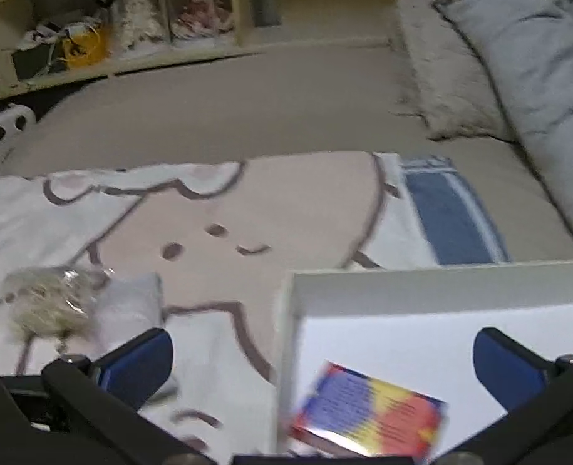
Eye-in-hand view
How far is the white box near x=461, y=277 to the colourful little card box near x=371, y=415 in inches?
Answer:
5.6
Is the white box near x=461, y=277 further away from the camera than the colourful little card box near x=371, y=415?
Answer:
Yes
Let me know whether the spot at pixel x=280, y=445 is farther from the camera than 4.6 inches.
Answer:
Yes
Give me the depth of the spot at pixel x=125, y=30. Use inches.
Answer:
42.7
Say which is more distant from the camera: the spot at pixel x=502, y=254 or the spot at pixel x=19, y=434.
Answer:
spot at pixel x=502, y=254
